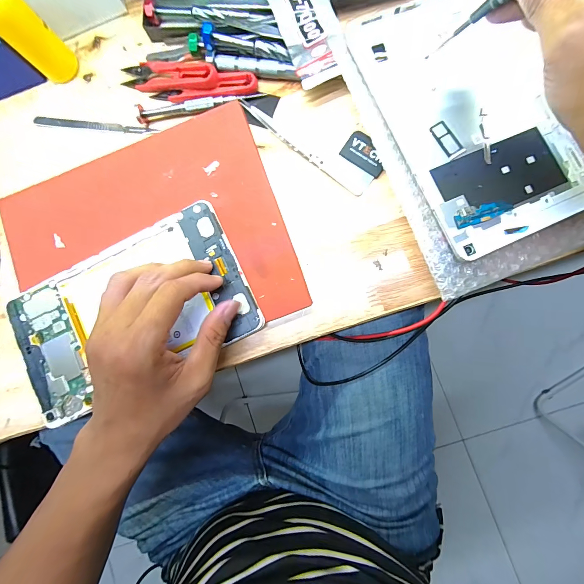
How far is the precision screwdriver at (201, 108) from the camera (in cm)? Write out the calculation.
Opposite edges: (138, 113), (264, 97)
Real span across the line of sight ≈ 11.4 cm
Span in the image = √((264 − 138)² + (113 − 97)²) = 127 px
Focal length ≈ 290 px
Depth = focal length × real span ÷ span in the image = 290 × 11.4 ÷ 127 = 26.0 cm
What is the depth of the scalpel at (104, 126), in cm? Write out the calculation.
Opposite edges: (33, 120), (159, 131)
Real span across the line of sight ≈ 12.1 cm
Span in the image = √((159 − 33)² + (131 − 120)²) = 126 px
Depth = focal length × real span ÷ span in the image = 290 × 12.1 ÷ 126 = 27.8 cm
